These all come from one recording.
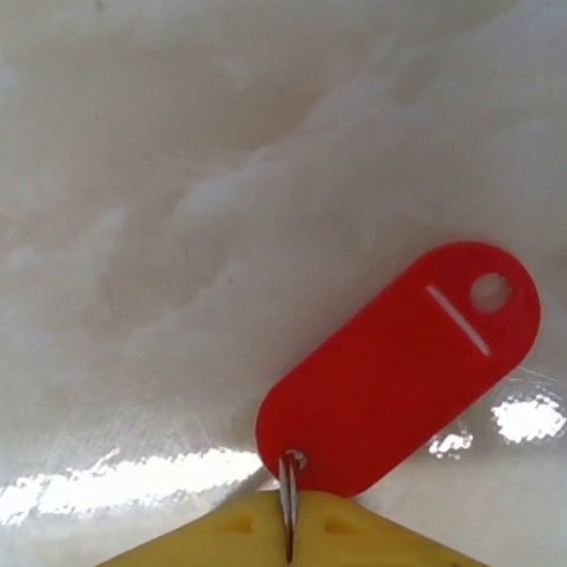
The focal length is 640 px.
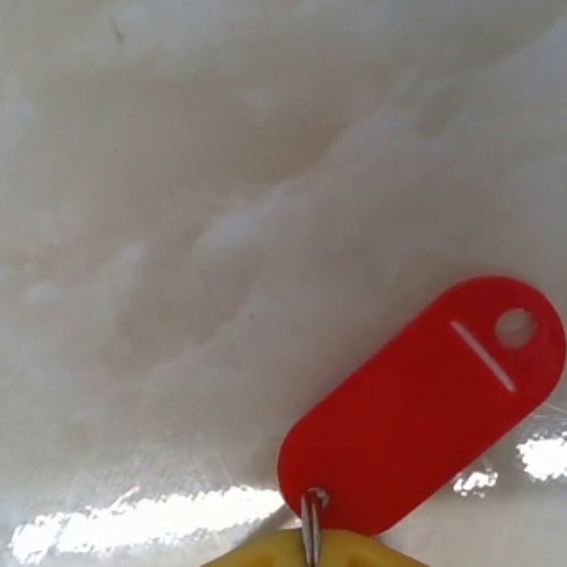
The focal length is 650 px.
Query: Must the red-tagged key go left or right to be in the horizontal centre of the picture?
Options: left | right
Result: left
